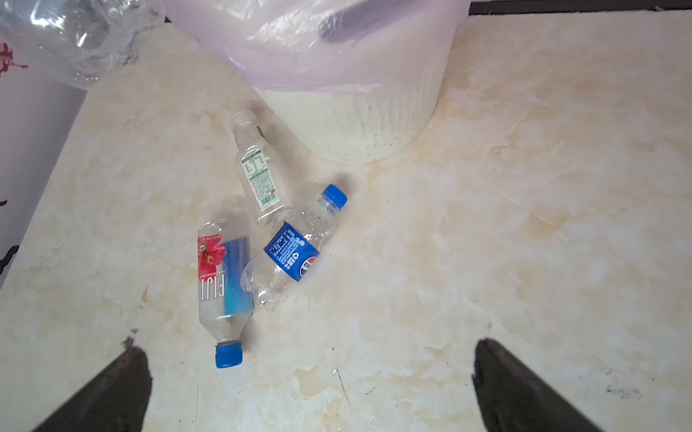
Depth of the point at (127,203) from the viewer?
Approx. 50.8 centimetres
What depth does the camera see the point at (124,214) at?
Approx. 50.5 centimetres
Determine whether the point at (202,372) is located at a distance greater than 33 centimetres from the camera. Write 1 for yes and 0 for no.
1
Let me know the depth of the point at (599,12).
Approx. 43.9 centimetres
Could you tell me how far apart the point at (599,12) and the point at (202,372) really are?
Approx. 66.4 centimetres
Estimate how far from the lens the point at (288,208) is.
Approx. 40.6 centimetres
